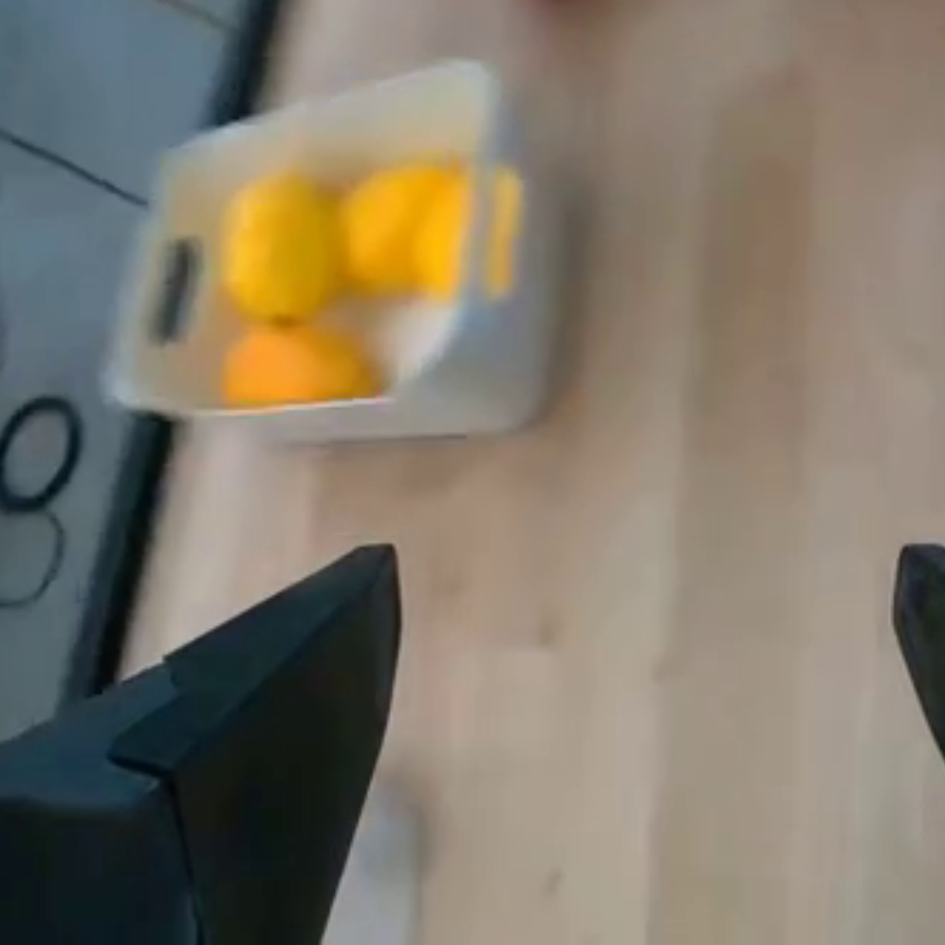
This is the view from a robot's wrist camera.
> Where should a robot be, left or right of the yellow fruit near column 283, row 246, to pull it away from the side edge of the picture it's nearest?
right
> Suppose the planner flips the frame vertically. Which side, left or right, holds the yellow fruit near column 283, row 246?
left
